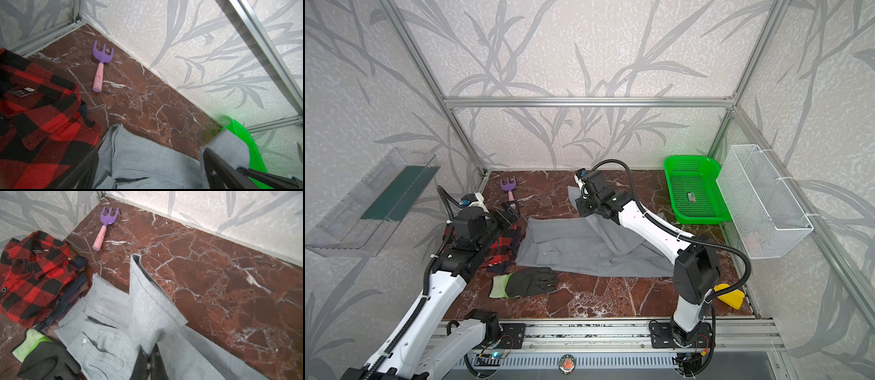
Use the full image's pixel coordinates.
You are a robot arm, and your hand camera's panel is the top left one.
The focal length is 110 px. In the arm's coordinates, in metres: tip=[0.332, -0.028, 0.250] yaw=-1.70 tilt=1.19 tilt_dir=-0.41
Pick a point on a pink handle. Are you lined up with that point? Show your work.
Pink handle: at (101, 65)
Going straight down, the gripper lands at: (91, 169)
Gap right in the picture ≈ -0.061 m (measured in the arm's xy plane; from this camera angle, the point appears right of the landing spot)
Gap up in the picture ≈ 0.280 m
Picture right, in the arm's axes = (cos(yaw), sin(yaw)) = (cos(-1.70), sin(-1.70)) = (-0.129, -0.992)
Picture up, in the arm's axes = (-sin(yaw), cos(yaw)) = (0.992, -0.129)
Move = gap right · picture right + gap up · picture up = -0.061 · (-0.129, -0.992) + 0.280 · (0.992, -0.129) = (0.286, 0.024) m
Target = tip + move = (0.332, -0.028) + (0.286, 0.024) = (0.618, -0.004) m
Length of the move = √(0.286² + 0.024²) = 0.287 m
Lined up (within 0.02 m)? 0.287 ≥ 0.02, so no
